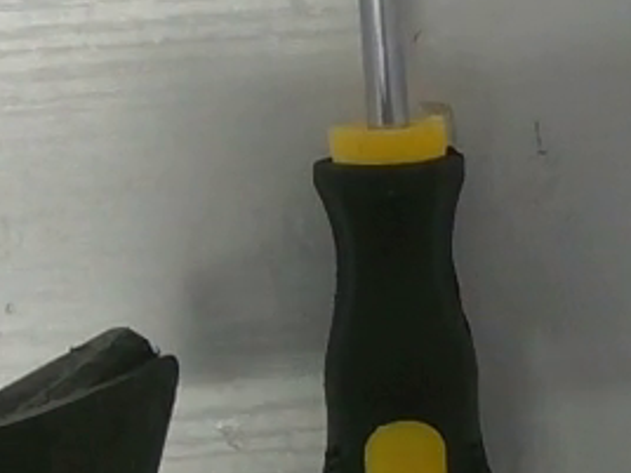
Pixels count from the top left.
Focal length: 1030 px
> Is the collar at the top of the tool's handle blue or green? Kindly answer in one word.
Yellow
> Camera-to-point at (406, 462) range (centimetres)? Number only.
14.3
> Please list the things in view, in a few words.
Screwdriver, dark gripper finger, pale surface
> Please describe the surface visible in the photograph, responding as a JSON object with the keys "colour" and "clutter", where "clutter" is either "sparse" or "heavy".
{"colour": "grey", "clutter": "sparse"}
